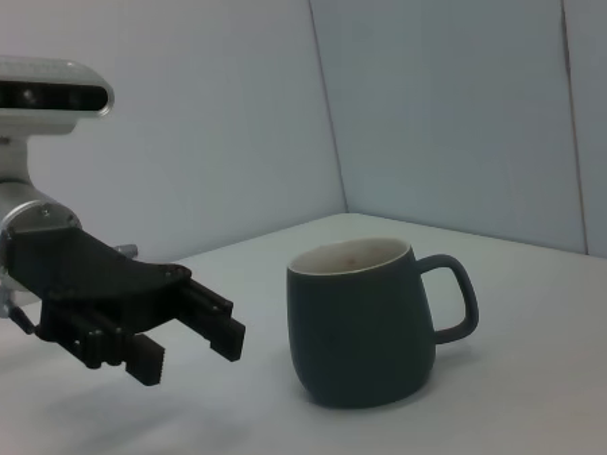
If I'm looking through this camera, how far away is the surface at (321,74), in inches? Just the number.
42.0
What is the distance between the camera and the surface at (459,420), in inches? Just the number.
19.4
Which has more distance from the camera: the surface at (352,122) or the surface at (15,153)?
surface at (352,122)
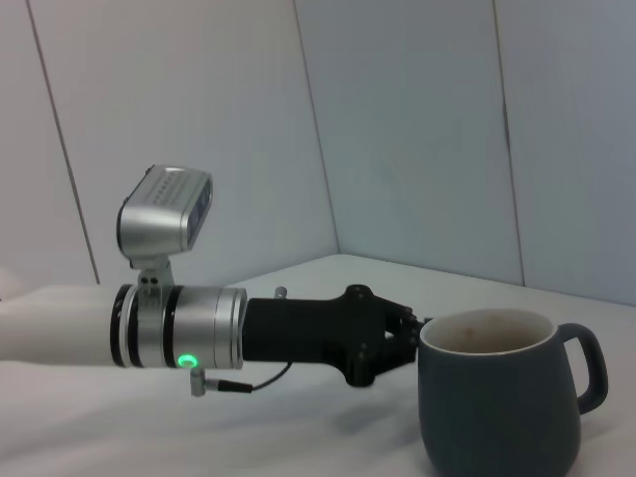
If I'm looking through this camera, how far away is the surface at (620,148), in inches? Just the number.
22.8
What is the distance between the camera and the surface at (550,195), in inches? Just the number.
26.1
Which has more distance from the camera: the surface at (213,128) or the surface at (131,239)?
surface at (213,128)
